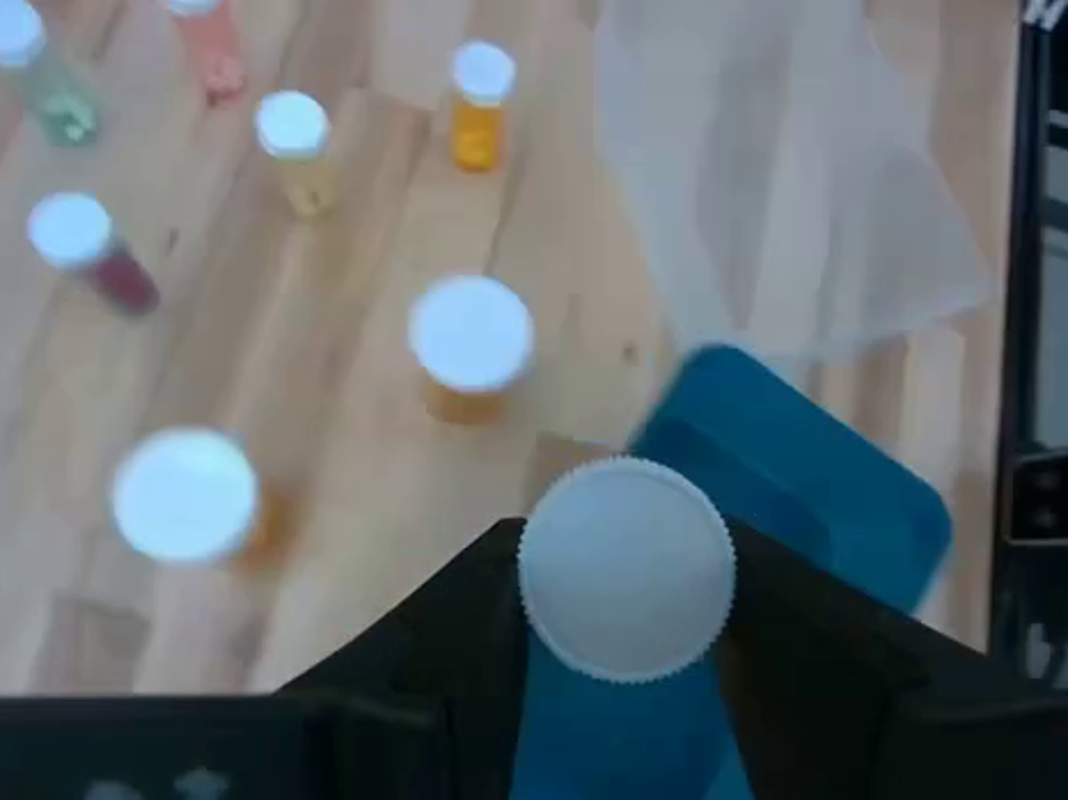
If the photo is revealed on screen with a downward wipe, which of the yellow-pill bottle near <294, 129> or the white cap near <186, 477> shows up first? The yellow-pill bottle.
In image coordinates where y increases downward, which object has the bigger y value: the white cap near <186, 477> or the yellow-pill bottle near <294, 129>? The white cap.
